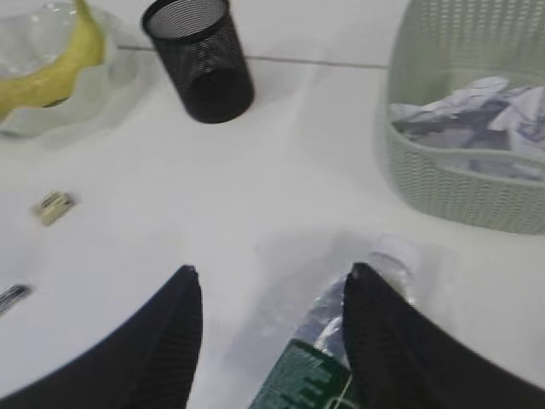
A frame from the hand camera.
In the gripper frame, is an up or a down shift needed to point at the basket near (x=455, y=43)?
Up.
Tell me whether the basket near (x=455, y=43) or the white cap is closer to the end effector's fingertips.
The white cap.
